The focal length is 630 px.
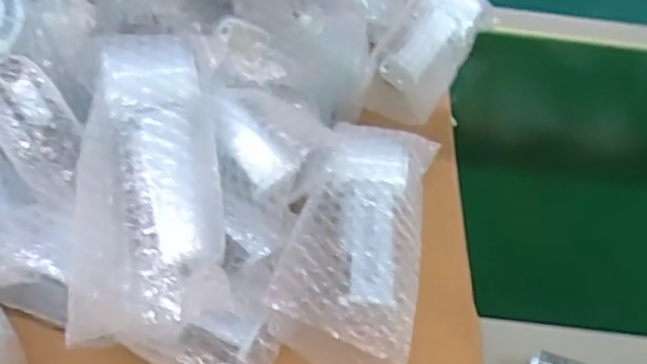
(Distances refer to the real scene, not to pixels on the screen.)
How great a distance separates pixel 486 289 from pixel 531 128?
37.9 cm

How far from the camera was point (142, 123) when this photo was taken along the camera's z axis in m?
0.369

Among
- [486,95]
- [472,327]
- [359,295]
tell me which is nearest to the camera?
[359,295]

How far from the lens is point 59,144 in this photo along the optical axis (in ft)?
1.275

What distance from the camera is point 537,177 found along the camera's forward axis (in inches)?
53.78

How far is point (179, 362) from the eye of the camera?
35.2 centimetres

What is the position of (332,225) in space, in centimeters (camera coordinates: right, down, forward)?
(0.6, 2.9, 41.2)

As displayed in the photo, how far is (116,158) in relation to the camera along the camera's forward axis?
0.361m

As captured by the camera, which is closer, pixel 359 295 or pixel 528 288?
pixel 359 295

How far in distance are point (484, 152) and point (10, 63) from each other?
1.176 metres

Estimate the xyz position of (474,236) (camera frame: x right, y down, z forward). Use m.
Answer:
(0.352, 0.125, 1.466)

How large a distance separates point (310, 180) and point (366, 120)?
16.8 cm

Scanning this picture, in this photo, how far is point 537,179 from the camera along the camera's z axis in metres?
1.366

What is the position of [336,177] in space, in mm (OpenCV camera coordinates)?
(9, -3, 437)

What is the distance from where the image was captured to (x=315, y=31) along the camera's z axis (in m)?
0.564

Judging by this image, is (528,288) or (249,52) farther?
(528,288)

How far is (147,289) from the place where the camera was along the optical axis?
12.86 inches

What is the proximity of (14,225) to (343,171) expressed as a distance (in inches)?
8.22

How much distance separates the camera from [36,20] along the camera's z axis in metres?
0.391

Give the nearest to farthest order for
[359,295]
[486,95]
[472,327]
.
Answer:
1. [359,295]
2. [472,327]
3. [486,95]

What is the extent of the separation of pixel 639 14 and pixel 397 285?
1.172 meters

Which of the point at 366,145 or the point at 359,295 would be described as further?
the point at 366,145

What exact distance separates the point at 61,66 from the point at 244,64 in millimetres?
119
